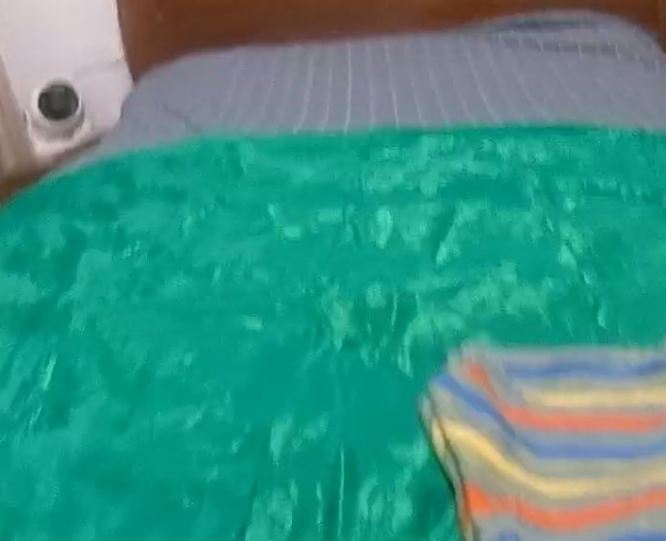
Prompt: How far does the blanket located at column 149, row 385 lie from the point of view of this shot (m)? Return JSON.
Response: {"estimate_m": 0.421}

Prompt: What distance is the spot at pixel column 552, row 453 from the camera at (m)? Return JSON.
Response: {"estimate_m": 0.295}

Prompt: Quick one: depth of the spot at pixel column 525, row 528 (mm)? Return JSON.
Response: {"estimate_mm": 242}

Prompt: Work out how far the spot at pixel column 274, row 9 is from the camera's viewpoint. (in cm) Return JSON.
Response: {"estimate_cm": 167.3}

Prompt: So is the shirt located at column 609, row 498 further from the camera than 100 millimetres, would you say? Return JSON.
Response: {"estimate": true}

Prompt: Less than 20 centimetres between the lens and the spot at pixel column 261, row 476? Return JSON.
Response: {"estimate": false}

